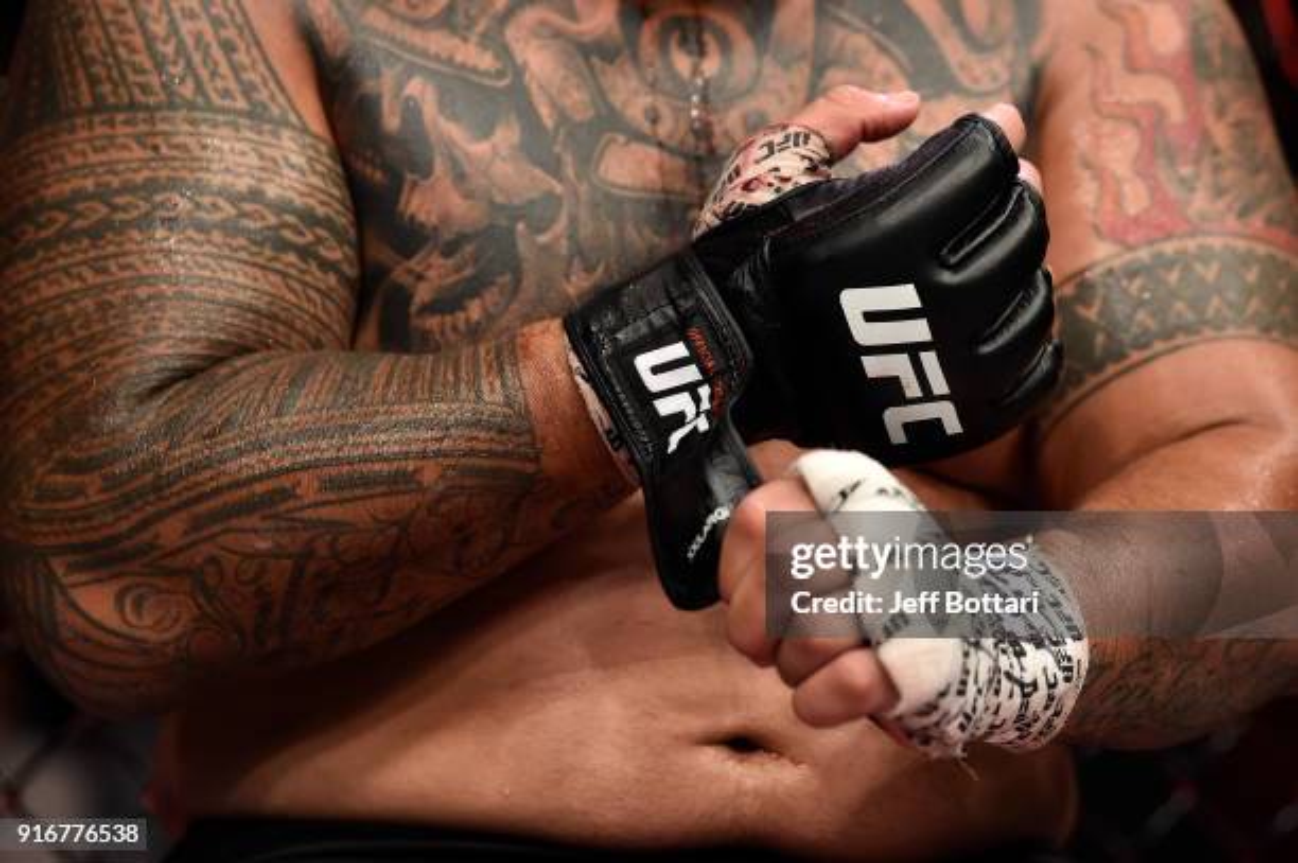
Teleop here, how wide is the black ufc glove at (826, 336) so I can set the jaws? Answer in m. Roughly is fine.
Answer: 0.14 m.
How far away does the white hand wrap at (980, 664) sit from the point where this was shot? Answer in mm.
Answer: 787 mm.
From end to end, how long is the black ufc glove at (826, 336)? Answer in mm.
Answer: 228 mm.
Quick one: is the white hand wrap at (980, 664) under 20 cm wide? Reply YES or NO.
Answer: YES.
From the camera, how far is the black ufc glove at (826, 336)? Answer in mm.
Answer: 898 mm.
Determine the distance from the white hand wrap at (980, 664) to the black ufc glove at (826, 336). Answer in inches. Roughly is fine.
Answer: 8 in.
